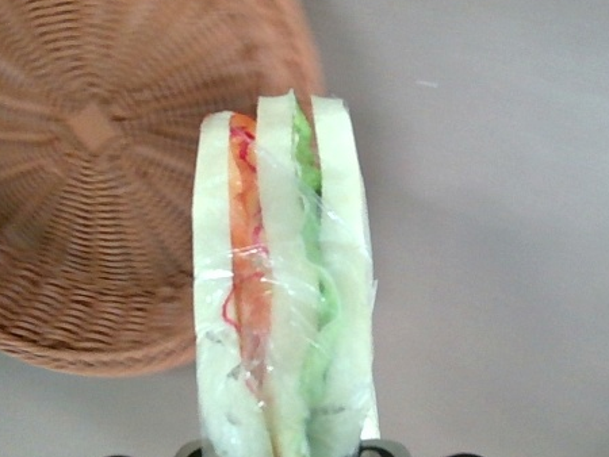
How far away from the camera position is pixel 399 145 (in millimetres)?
311

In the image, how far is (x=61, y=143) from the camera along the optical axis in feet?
1.112

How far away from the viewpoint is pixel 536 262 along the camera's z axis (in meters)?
0.310

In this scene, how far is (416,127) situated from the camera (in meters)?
0.307

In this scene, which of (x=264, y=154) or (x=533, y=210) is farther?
(x=533, y=210)

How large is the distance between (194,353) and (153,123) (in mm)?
138

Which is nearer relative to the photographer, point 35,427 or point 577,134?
point 577,134

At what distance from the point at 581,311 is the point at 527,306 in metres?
0.033

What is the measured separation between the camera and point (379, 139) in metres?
0.313

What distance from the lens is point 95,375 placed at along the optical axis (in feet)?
1.078

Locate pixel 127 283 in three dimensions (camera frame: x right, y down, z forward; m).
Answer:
(-0.116, 0.036, 0.354)

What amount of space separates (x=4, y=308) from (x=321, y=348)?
312 millimetres

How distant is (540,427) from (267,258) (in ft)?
1.010

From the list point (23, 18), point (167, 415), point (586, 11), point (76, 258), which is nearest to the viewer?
point (586, 11)

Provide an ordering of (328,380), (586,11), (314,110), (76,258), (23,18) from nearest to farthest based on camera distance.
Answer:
(328,380), (314,110), (586,11), (23,18), (76,258)

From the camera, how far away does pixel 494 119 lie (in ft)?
0.975

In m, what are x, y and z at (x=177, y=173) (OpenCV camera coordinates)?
(-0.076, -0.033, 0.326)

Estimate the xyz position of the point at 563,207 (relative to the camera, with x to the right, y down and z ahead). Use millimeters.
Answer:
(153, -12, 300)

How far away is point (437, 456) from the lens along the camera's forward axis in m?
0.353

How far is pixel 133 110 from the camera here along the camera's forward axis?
0.321 m

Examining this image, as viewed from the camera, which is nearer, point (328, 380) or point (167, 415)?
point (328, 380)

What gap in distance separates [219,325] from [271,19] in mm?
191

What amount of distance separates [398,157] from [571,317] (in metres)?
0.147
